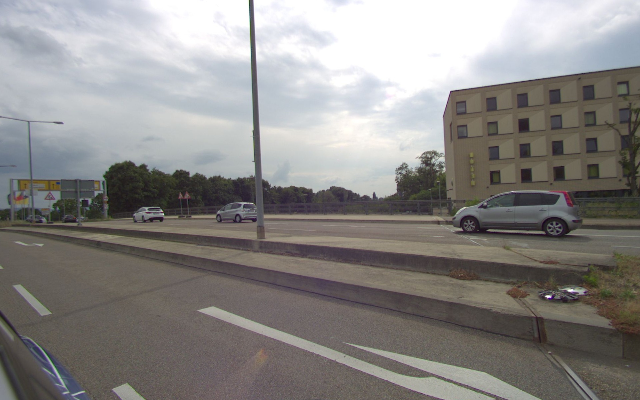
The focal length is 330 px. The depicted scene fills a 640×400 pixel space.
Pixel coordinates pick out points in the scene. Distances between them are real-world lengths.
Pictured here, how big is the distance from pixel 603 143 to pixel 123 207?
3097 inches

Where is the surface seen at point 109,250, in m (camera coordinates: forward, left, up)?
(12.51, 7.74, -1.88)

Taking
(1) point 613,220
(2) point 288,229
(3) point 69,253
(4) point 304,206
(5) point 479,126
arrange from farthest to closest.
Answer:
(5) point 479,126 → (4) point 304,206 → (2) point 288,229 → (3) point 69,253 → (1) point 613,220

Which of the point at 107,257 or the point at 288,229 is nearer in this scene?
the point at 107,257

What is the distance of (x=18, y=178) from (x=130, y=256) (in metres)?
55.7

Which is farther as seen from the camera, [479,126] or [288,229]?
[479,126]

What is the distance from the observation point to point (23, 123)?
32657mm

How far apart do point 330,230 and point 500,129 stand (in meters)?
31.5

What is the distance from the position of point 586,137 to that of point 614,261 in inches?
1580

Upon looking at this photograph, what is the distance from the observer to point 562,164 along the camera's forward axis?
36.1 meters

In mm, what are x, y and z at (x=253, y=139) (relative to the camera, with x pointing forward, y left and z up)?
(9220, 1713, 1600)

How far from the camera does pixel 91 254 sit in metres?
11.8

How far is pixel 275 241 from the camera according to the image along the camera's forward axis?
8.71 m

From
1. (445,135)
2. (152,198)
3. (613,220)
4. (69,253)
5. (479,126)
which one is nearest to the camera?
(613,220)

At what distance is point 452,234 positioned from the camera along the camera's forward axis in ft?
38.5

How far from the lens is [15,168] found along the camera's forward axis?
58.0m

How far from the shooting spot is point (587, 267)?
431 centimetres

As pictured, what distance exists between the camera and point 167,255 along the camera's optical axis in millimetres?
9292

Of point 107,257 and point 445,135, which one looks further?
point 445,135

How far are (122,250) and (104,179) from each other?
69580mm

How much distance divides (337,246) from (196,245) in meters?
5.42

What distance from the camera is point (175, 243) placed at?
37.5 feet

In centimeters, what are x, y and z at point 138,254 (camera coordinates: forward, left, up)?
(1051, 557, -171)
